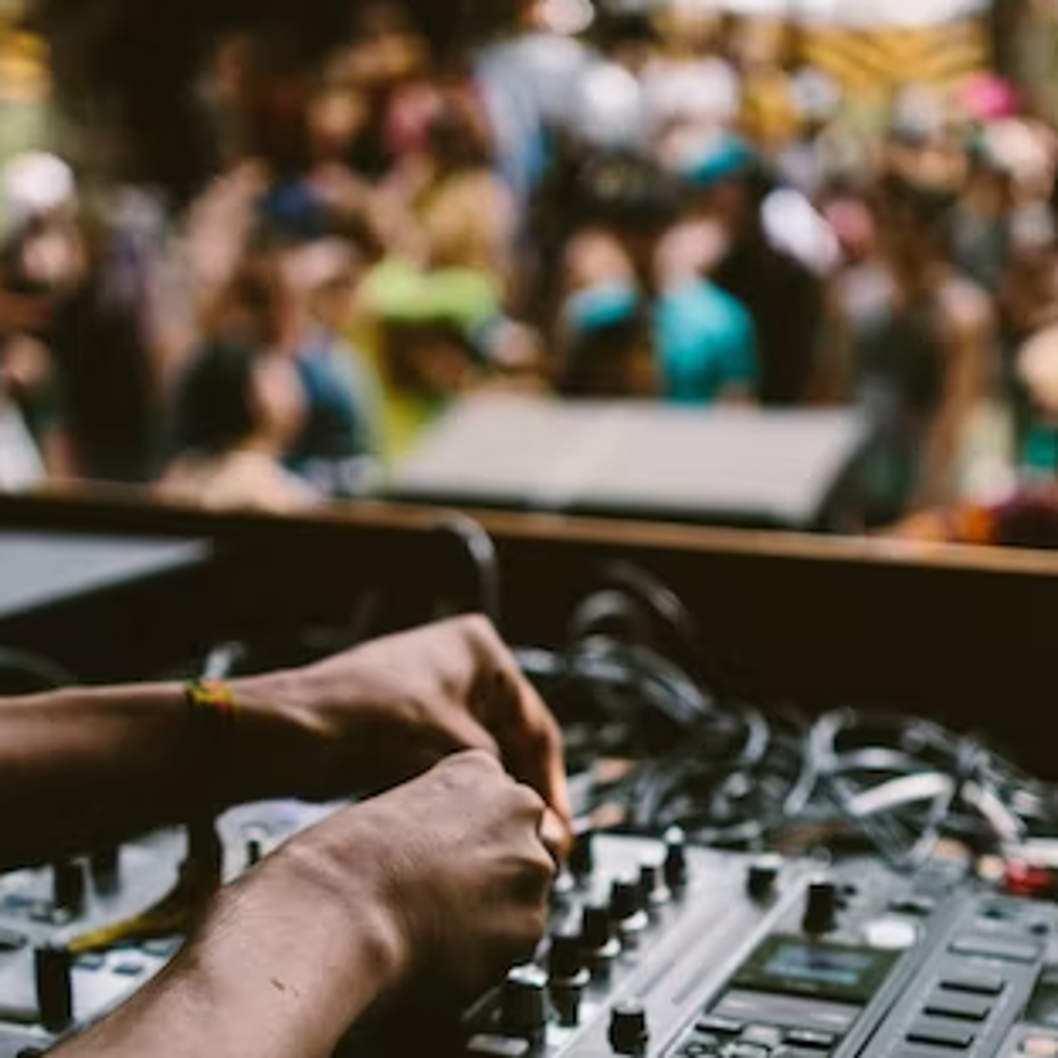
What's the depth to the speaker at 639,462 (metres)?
3.943 m or so.

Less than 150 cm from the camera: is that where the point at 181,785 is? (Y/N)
N.

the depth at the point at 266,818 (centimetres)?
Its depth is about 237.8 cm.

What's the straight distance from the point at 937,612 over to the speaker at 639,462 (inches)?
43.2 in

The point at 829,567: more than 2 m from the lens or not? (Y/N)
Y.

